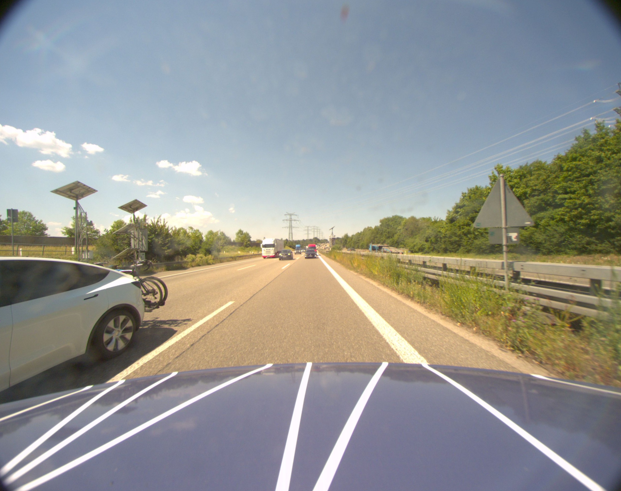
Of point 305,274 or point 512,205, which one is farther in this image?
point 305,274

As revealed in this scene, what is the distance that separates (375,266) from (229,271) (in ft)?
41.6

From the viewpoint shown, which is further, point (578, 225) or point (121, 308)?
point (578, 225)

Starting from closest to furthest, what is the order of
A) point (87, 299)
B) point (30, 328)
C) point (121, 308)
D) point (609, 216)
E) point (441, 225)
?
point (30, 328) < point (87, 299) < point (121, 308) < point (609, 216) < point (441, 225)

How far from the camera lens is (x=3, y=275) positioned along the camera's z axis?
2.40 meters

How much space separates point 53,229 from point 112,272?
257 feet

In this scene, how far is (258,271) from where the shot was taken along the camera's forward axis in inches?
683

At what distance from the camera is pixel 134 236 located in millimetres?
20148

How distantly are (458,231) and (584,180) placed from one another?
1867cm

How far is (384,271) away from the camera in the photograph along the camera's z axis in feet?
32.6

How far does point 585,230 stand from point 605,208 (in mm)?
2544

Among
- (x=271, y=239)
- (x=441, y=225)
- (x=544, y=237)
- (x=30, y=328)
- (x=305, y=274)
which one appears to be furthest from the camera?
(x=441, y=225)

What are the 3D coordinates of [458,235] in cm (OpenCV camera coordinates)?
(2674, -176, 4058)

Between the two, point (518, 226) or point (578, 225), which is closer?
point (518, 226)

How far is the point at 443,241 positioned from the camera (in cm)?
4523

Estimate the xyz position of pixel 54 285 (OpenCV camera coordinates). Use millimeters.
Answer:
(-3324, 526, 2884)

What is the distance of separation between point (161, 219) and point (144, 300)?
28.1m

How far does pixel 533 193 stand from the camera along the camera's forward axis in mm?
28697

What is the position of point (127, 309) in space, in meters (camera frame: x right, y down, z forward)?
(-3.01, 1.06, 3.65)

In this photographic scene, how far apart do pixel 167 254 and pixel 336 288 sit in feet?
77.5

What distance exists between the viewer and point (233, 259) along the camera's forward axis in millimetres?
36921

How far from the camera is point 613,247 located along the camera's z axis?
20302 mm

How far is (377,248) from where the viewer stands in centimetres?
5845
